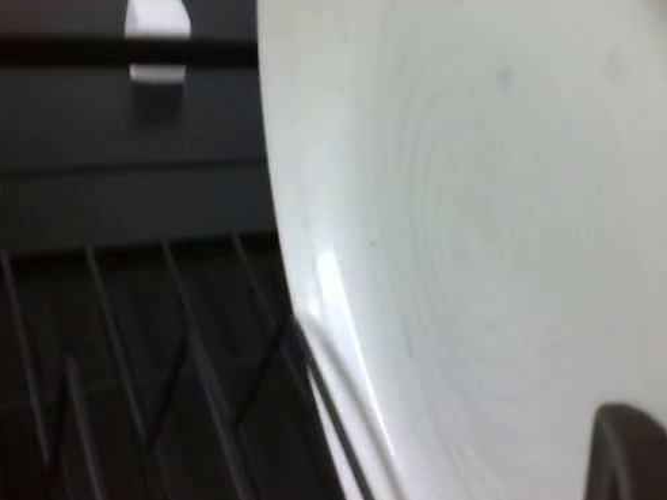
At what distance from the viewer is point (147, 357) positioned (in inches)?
12.96

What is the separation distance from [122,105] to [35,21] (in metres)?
0.116

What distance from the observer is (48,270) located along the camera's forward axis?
34.3 cm

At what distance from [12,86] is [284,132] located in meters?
0.226

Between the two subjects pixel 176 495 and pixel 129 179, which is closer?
pixel 176 495

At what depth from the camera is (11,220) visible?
350 millimetres

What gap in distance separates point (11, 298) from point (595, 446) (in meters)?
0.271

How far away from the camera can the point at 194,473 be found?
29.9 cm

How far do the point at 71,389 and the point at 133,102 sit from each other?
0.538 feet

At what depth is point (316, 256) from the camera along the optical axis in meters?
0.240

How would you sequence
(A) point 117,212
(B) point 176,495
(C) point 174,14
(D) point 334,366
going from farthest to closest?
(C) point 174,14, (A) point 117,212, (B) point 176,495, (D) point 334,366

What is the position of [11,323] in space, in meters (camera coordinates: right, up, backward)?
(-0.124, -0.028, -0.323)

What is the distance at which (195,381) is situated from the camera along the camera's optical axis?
1.065ft

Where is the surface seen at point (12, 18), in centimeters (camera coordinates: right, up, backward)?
(-18.2, 13.2, -47.9)

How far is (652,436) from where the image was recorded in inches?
4.04

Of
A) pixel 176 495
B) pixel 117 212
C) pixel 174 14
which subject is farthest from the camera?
pixel 174 14

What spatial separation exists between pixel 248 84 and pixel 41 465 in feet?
0.772

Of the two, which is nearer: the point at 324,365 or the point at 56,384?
the point at 324,365

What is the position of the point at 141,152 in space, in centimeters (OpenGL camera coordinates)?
(-9.0, 4.6, -38.9)

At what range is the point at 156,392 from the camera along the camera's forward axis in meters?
0.319

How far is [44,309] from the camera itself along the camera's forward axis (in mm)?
331

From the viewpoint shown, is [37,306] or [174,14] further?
[174,14]

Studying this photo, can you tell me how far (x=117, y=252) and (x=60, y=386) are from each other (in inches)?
2.75
